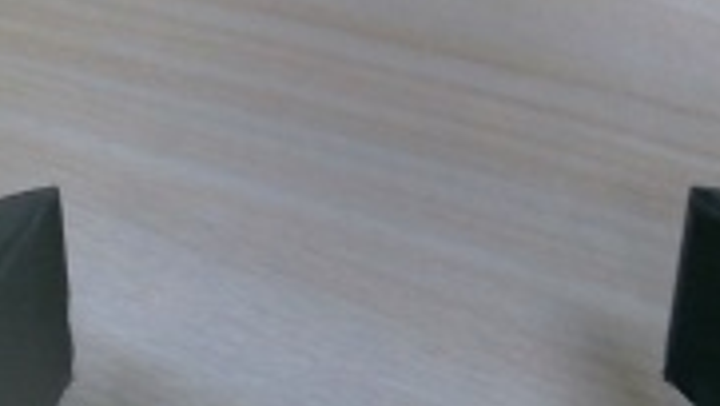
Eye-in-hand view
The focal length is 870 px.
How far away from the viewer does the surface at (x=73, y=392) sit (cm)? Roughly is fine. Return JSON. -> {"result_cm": 11}
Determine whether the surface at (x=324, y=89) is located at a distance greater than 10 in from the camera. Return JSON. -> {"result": false}
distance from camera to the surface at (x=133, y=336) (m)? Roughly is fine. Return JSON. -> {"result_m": 0.12}
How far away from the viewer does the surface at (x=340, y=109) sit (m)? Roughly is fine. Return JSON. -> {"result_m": 0.14}
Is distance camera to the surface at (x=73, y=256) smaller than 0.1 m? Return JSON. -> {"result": false}
